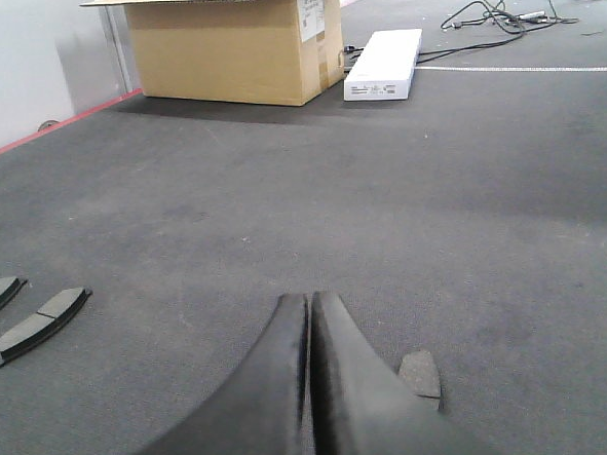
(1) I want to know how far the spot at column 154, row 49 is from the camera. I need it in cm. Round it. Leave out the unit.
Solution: 121
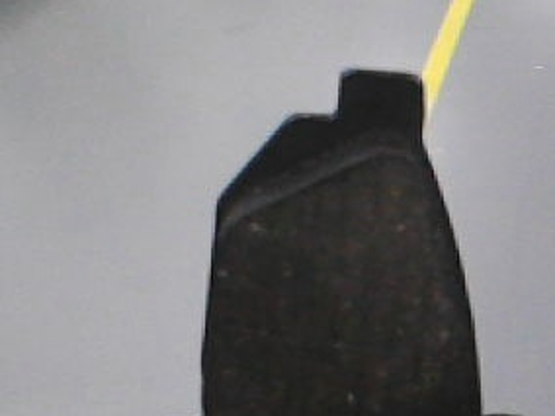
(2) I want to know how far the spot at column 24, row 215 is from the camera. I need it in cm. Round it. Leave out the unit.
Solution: 204
